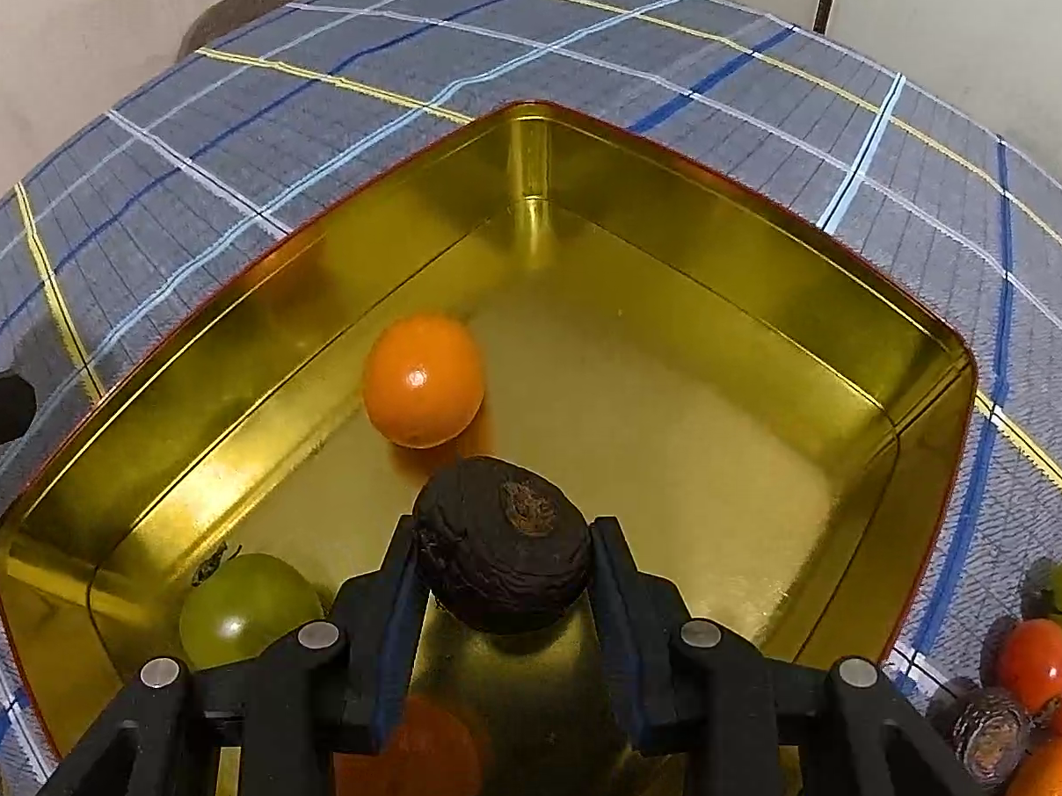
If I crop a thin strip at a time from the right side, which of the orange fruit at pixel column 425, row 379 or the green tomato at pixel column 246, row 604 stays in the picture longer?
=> The green tomato
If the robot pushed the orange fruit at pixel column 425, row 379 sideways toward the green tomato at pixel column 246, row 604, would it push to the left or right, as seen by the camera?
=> Left
